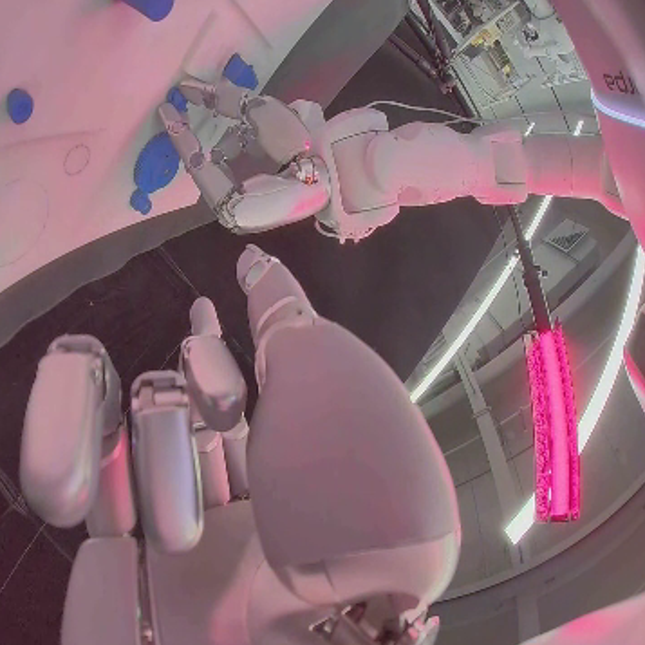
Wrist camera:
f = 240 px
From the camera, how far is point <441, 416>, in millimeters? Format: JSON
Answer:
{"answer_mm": 2543}
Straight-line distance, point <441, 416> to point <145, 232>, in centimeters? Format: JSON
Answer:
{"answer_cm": 292.8}
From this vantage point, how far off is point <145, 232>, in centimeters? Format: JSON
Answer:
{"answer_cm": 29.1}
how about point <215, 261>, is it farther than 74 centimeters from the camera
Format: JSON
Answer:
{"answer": true}
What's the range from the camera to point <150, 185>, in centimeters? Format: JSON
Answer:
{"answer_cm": 20.4}
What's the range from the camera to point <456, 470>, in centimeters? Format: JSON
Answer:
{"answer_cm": 218.7}
